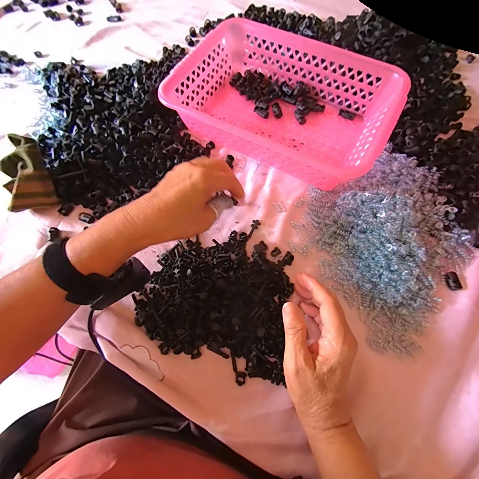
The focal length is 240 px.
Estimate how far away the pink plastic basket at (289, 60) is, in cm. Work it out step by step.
Edges: (181, 59), (385, 146)
Physical span ~ 34.2 cm
Apparent span = sqrt((385 - 181)**2 + (146 - 59)**2) = 222 px
Distance = focal length * physical span / apparent span = 240 * 34.2 / 222 = 37.0 cm
